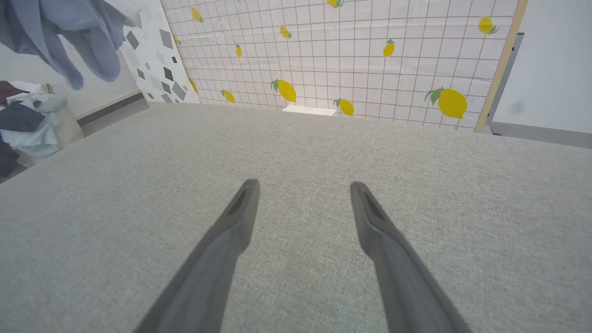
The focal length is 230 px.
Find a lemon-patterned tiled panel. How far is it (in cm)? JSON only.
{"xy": [347, 56], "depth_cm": 74.9}
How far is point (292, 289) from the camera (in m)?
0.14
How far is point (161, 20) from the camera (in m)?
1.02
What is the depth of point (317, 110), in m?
0.90
